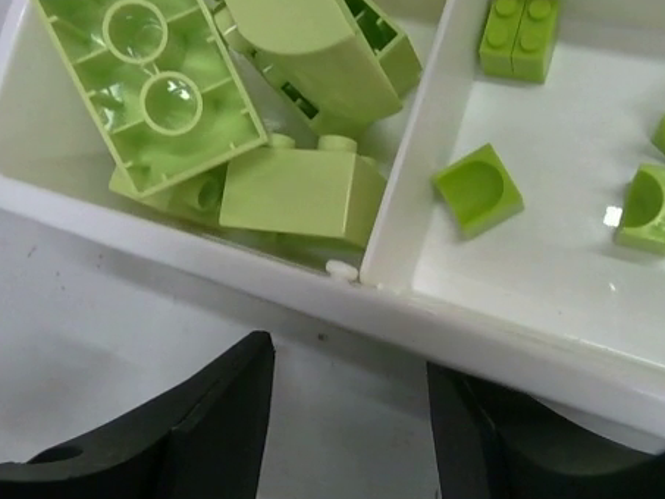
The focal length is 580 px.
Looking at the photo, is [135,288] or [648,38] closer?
[648,38]

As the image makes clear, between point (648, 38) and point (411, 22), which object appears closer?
point (648, 38)

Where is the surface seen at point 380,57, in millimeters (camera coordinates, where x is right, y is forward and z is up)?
(11, 133, 44)

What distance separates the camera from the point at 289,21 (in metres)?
0.109

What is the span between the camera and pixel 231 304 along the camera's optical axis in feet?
0.570

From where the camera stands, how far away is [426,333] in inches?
3.52

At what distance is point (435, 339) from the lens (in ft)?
0.291

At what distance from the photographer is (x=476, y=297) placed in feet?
0.473

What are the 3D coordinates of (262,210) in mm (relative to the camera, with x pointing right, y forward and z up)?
(-16, 132, 9)

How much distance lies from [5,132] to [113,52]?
1.29 inches

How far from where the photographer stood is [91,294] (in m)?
0.192

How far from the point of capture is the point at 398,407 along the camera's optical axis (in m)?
0.152

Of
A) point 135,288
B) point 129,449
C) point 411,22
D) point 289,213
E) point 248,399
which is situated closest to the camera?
point 129,449

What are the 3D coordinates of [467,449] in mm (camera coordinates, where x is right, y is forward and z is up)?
(17, 72, -26)

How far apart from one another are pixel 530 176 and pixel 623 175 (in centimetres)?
2.2

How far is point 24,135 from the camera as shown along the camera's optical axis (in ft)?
0.444

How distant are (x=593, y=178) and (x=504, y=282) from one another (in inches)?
1.32

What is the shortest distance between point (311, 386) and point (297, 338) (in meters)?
0.014

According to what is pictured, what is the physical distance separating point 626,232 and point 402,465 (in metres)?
0.080

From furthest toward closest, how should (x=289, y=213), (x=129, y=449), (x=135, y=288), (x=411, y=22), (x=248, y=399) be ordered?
(x=135, y=288)
(x=411, y=22)
(x=289, y=213)
(x=248, y=399)
(x=129, y=449)

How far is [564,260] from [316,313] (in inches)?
2.87

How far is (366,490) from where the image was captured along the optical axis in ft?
0.498
